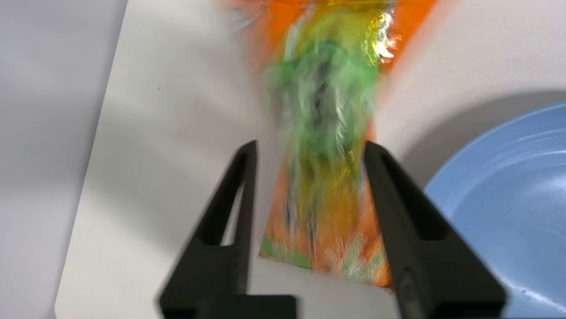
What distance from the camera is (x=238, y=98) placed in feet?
0.79

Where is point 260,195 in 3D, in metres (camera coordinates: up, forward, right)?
(-0.029, 0.244, -0.018)

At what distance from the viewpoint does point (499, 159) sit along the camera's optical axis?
0.588 feet

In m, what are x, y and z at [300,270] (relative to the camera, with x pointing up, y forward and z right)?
(-0.092, 0.244, 0.015)

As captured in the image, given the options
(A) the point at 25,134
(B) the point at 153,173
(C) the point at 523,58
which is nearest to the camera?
(C) the point at 523,58

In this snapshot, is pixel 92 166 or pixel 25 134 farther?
pixel 92 166

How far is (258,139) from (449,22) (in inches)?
5.99

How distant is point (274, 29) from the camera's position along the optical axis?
0.22m

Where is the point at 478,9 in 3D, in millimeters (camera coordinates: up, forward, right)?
(91, 177, 118)

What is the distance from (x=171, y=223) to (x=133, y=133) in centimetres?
9.0

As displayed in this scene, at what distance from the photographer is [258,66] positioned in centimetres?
23.0

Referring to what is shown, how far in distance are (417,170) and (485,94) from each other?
62 millimetres

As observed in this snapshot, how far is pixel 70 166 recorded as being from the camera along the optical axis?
0.28 m

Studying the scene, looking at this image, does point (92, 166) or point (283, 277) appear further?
point (92, 166)

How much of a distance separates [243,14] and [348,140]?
12.4cm

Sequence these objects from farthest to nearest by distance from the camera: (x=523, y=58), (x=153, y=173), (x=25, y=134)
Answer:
(x=153, y=173) → (x=25, y=134) → (x=523, y=58)

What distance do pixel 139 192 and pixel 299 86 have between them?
0.613 feet

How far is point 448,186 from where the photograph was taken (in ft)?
0.62

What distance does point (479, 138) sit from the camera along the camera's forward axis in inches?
6.84

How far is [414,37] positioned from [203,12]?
0.525ft

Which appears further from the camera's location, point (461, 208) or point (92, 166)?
point (92, 166)

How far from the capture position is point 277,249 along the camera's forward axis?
24.2cm

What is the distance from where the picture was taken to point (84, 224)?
12.64 inches
